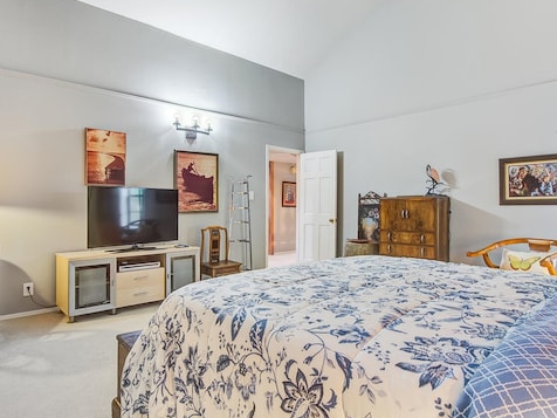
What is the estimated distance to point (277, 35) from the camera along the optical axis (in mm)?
5040

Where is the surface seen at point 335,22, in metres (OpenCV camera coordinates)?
(0.82, -2.74, 5.17)

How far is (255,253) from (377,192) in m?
2.06

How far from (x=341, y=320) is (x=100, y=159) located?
3.66 meters

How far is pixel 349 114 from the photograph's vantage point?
5.57 meters

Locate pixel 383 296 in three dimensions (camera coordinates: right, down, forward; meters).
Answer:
(0.40, 0.33, 1.39)

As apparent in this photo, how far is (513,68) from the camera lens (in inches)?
159

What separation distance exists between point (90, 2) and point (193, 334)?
4063 millimetres

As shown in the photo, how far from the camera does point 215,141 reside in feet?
16.3

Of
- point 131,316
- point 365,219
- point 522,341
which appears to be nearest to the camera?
point 522,341

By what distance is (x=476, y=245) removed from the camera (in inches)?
172

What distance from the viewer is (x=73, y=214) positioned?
3.74 metres

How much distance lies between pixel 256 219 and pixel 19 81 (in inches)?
135

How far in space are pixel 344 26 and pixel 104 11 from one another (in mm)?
3332

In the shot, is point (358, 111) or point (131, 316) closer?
point (131, 316)

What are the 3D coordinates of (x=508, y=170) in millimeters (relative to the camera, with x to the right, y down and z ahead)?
(2568, -440, 4096)

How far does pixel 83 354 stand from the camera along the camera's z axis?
8.76 feet

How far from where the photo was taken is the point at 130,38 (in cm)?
410

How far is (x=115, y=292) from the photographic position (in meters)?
3.59

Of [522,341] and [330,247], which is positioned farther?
[330,247]

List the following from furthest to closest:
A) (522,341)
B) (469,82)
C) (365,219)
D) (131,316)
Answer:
(365,219)
(469,82)
(131,316)
(522,341)

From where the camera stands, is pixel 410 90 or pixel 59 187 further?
pixel 410 90

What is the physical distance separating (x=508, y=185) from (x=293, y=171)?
17.0 ft
